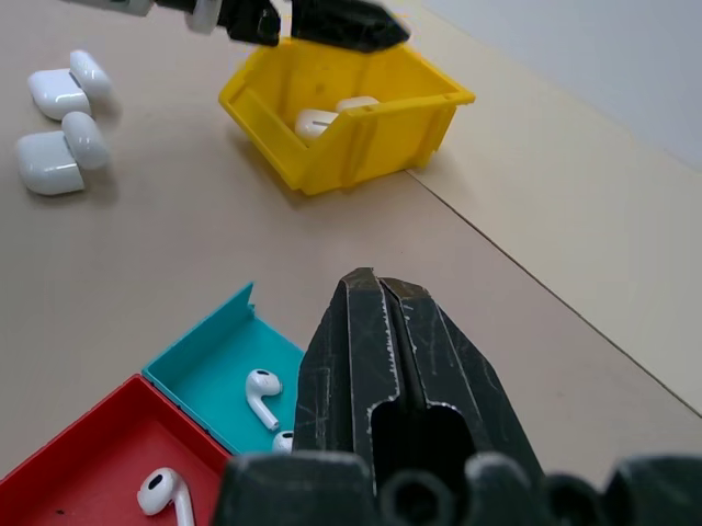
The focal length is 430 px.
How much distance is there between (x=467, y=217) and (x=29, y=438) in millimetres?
326

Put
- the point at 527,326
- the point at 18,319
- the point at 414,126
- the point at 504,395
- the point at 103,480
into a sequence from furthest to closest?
the point at 414,126 > the point at 527,326 > the point at 18,319 > the point at 103,480 > the point at 504,395

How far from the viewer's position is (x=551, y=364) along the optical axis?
0.285 m

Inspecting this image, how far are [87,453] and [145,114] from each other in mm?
279

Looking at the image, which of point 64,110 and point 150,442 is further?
point 64,110

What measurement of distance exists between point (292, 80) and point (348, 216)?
0.453 ft

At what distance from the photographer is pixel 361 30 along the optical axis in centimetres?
27.2

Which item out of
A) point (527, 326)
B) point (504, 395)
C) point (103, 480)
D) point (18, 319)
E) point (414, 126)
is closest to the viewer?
point (504, 395)

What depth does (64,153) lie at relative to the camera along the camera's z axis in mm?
282

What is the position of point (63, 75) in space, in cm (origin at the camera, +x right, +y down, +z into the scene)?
(-22.2, -14.7, 33.9)

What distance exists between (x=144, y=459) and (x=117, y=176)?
0.205 m

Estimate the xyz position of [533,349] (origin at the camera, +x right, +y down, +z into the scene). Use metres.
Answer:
(0.127, 0.059, 0.291)

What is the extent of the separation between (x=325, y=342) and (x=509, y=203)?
374 mm

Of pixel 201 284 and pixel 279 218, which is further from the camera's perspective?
pixel 279 218

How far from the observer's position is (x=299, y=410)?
0.060 meters

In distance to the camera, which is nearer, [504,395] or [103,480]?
[504,395]

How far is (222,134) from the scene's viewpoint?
0.366 meters

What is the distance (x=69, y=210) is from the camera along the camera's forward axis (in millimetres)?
279

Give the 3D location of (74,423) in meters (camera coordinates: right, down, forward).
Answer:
(-0.106, 0.064, 0.168)

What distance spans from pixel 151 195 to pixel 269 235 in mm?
88

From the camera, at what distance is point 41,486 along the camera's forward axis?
17.0 cm

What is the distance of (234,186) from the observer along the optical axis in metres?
0.327

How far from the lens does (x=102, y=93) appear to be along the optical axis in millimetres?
343
